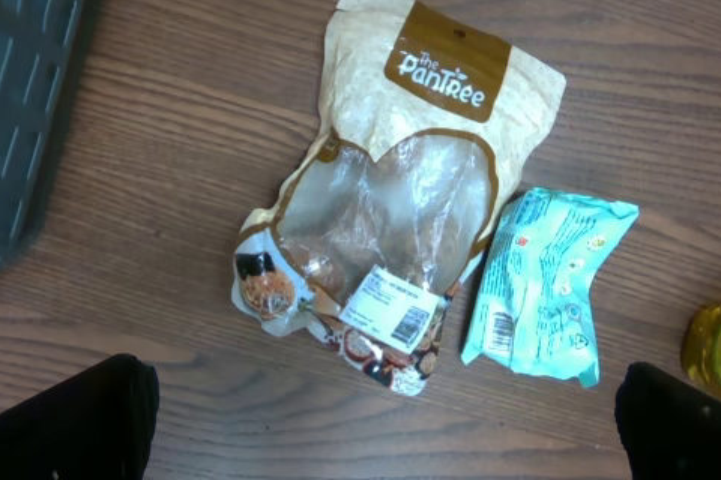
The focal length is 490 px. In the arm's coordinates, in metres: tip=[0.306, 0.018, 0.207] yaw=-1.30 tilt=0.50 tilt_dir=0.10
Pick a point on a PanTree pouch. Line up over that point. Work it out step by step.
PanTree pouch: pixel (356, 255)
Going straight down, the gripper lands at: (350, 282)
Error right in the picture: about 0.003 m
Error up in the picture: about 0.016 m
Picture right, in the arm's axes = (cos(yaw), sin(yaw)) = (cos(-1.30), sin(-1.30)) = (0.267, -0.964)
Picture up, in the arm's axes = (-sin(yaw), cos(yaw)) = (0.964, 0.267)
Move = error right * picture right + error up * picture up = 0.003 * (0.267, -0.964) + 0.016 * (0.964, 0.267) = (0.016, 0.001) m
New position = tip + move = (0.306, 0.018) + (0.016, 0.001) = (0.322, 0.019) m
Distance to move = sqrt(0.016^2 + 0.001^2) = 0.016 m
Lined up before moving (within 0.02 m)? 0.016 < 0.02, so yes
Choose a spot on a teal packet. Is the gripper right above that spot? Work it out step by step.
Teal packet: pixel (559, 233)
Going straight down, the gripper lands at: (350, 282)
Error right in the picture: about 0.123 m
Error up in the picture: about 0.030 m
Picture right, in the arm's axes = (cos(yaw), sin(yaw)) = (cos(-1.30), sin(-1.30)) = (0.267, -0.964)
Picture up, in the arm's axes = (-sin(yaw), cos(yaw)) = (0.964, 0.267)
Move = error right * picture right + error up * picture up = 0.123 * (0.267, -0.964) + 0.030 * (0.964, 0.267) = (0.062, -0.111) m
New position = tip + move = (0.306, 0.018) + (0.062, -0.111) = (0.368, -0.093) m
Distance to move = sqrt(0.062^2 + (-0.111)^2) = 0.127 m
Lined up (within 0.02 m)? 0.127 >= 0.02, so no
